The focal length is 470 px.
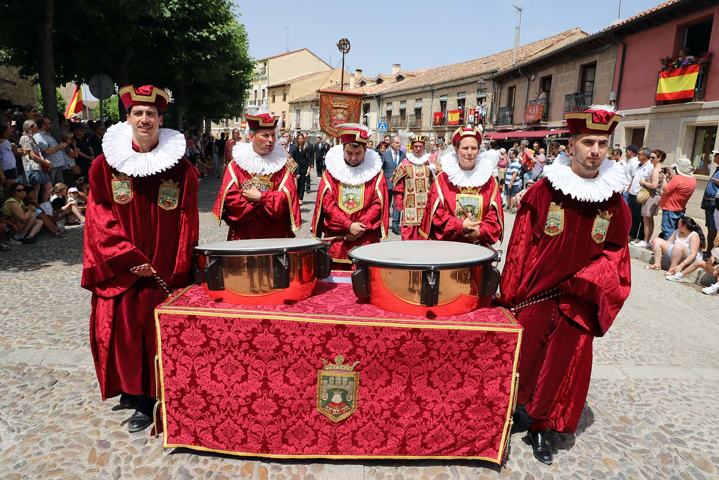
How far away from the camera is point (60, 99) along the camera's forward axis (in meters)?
39.5

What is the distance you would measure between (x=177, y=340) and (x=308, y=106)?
1901 inches

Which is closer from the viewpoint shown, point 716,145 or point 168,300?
point 168,300

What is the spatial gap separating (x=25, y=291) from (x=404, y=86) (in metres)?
36.4

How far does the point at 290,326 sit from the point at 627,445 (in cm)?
236

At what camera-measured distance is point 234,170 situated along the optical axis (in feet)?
12.5

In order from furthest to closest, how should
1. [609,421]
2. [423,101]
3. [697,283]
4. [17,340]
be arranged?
[423,101], [697,283], [17,340], [609,421]

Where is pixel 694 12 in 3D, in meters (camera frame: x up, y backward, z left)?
(6.89, -14.30, -10.15)

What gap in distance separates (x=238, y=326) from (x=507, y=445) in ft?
5.70

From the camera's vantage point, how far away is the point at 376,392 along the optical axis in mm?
2711

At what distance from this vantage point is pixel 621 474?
111 inches

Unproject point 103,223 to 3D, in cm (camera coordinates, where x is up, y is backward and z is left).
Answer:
(10, -290, 157)

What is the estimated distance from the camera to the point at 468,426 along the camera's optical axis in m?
2.75

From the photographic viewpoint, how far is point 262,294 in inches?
107

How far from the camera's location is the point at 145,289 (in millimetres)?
2994

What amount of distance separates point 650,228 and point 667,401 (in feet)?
21.2

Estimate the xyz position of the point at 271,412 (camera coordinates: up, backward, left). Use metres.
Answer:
(-1.00, -2.75, 0.51)

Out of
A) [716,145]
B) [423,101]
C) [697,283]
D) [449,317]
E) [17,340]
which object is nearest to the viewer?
[449,317]

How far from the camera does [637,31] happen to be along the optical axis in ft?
55.6

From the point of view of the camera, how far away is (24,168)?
8820mm

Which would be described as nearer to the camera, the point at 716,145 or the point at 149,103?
the point at 149,103

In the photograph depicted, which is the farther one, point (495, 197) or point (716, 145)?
point (716, 145)

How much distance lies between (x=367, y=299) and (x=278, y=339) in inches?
22.6
